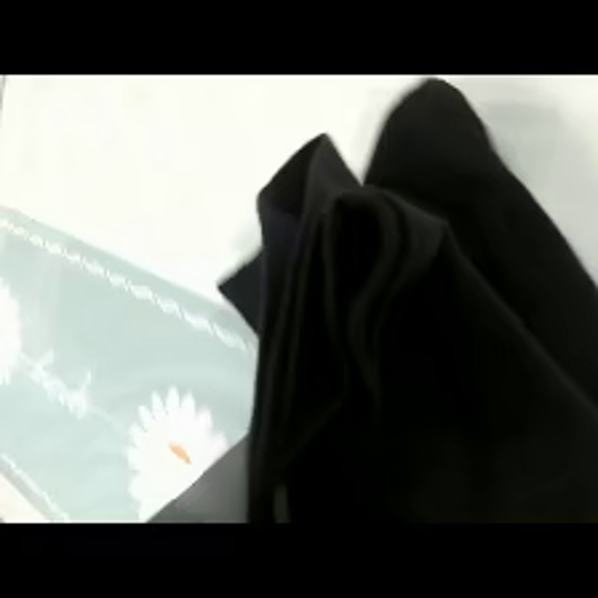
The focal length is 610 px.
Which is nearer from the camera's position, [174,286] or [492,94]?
[492,94]

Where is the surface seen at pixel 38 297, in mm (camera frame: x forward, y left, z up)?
(632, 228, 36)

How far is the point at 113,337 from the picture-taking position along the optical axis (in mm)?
549

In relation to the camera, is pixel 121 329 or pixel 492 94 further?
pixel 121 329

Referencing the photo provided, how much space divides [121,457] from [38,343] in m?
0.169

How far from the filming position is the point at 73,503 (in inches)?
23.89

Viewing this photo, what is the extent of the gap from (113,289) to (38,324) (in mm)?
133

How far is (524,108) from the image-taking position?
312mm

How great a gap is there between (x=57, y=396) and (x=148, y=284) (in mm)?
180

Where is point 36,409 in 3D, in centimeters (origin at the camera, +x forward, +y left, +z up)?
(64.4, 23.5, -8.2)

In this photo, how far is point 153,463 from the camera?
51.8 cm

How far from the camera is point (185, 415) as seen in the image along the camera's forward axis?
48.8cm

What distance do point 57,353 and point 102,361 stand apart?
0.253ft

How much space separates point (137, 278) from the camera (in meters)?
0.525

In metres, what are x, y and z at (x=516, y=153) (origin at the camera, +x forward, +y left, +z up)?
(0.315, -0.132, 0.092)

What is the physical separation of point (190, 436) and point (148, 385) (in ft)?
0.212

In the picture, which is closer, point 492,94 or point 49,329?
point 492,94

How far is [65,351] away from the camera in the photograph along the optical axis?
603 millimetres

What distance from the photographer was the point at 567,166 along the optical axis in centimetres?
29.9

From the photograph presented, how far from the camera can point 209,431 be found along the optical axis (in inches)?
18.49
